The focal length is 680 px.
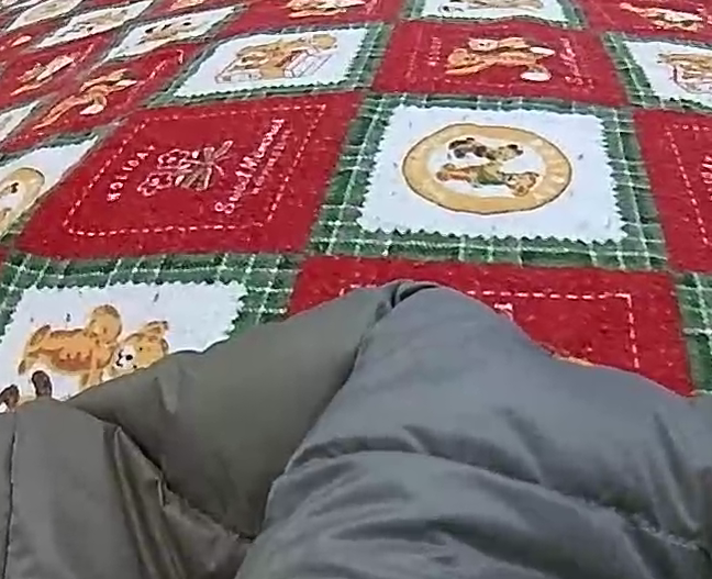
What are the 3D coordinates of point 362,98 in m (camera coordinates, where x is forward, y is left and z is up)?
(0.242, -0.001, 0.070)

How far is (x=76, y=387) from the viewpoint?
15.0 cm

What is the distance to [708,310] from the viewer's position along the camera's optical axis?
14.4 centimetres

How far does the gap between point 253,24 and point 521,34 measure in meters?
0.15

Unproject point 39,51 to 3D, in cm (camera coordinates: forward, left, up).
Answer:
(43.0, 22.9, 17.9)

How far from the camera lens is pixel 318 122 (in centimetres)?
23.0

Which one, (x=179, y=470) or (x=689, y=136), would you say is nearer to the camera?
(x=179, y=470)

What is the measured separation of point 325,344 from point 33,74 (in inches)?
14.55

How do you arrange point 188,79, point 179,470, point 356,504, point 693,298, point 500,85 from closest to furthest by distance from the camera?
1. point 356,504
2. point 179,470
3. point 693,298
4. point 500,85
5. point 188,79

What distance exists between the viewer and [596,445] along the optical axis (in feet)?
0.30

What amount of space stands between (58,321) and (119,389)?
5.8 centimetres

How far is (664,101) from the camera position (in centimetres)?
22.7

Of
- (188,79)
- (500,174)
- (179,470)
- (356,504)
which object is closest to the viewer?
(356,504)

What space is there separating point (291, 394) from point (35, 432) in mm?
49

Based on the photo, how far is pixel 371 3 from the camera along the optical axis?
1.163ft

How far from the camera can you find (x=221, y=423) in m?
0.11

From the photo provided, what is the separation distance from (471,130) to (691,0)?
0.24m

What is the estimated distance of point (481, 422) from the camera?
9.2 centimetres

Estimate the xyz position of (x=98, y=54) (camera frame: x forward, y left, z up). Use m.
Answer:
(0.379, 0.159, 0.148)

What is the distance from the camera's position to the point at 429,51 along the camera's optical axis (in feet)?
0.91

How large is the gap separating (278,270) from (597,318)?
0.08 metres

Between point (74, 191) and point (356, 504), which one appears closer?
point (356, 504)

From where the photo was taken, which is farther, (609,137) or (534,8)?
(534,8)
